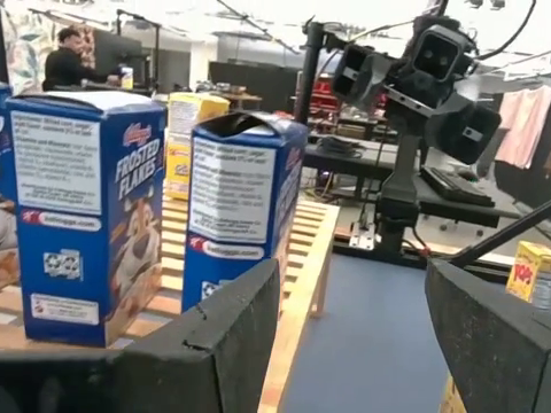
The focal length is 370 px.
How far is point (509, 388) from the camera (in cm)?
6.7
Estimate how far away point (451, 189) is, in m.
1.148
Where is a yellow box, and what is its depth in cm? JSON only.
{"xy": [537, 269], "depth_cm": 58.0}
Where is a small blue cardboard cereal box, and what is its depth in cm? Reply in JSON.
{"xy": [88, 133], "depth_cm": 15.8}
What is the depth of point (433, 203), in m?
1.127
